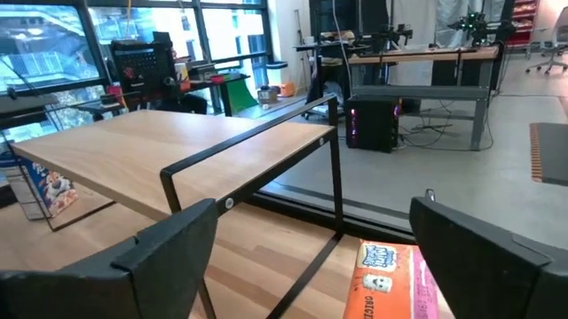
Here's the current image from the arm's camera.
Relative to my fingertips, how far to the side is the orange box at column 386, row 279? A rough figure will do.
right 0.04 m
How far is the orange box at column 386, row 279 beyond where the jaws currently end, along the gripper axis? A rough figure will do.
0.02 m
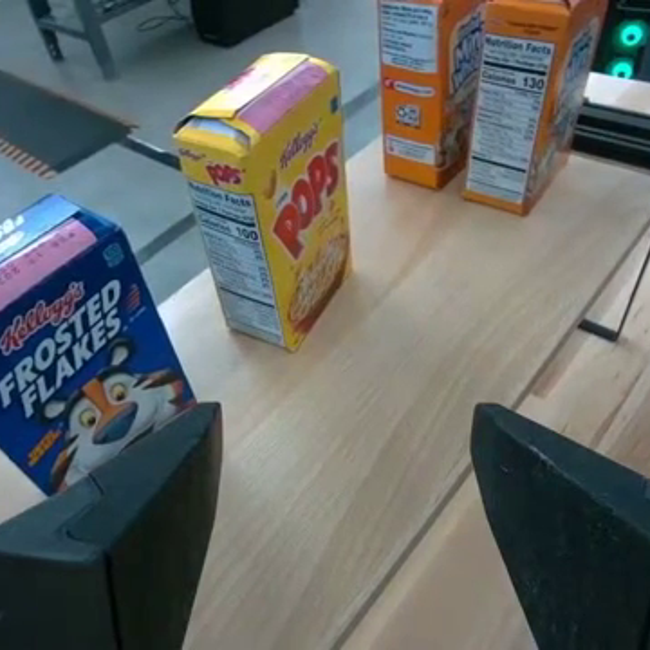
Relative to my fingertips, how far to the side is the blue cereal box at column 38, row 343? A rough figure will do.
left 0.10 m
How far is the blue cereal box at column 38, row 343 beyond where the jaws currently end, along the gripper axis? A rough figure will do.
0.08 m
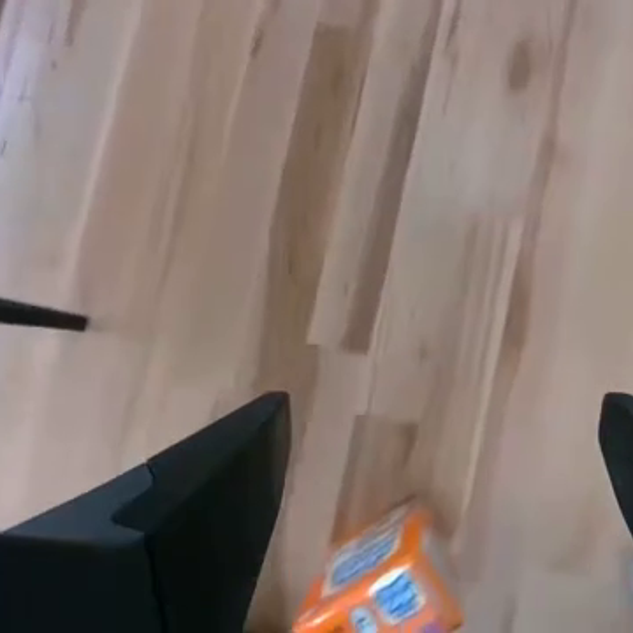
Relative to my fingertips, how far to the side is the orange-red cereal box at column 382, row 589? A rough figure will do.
left 0.02 m
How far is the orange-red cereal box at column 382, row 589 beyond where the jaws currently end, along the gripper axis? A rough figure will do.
0.11 m
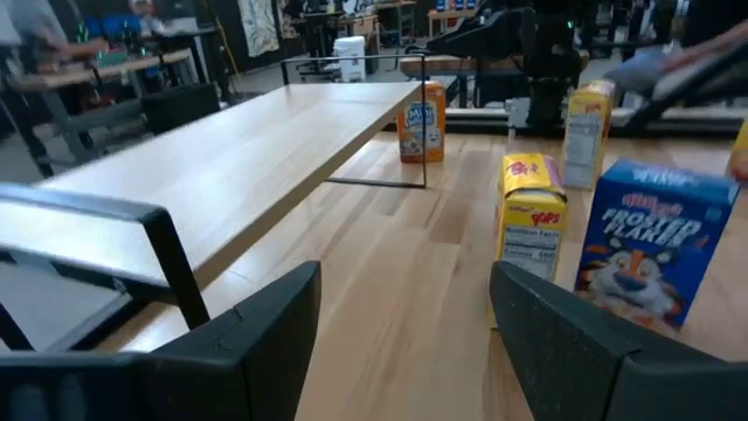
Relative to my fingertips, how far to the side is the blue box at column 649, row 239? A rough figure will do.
right 0.17 m
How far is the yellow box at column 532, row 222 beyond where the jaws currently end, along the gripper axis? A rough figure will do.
0.14 m
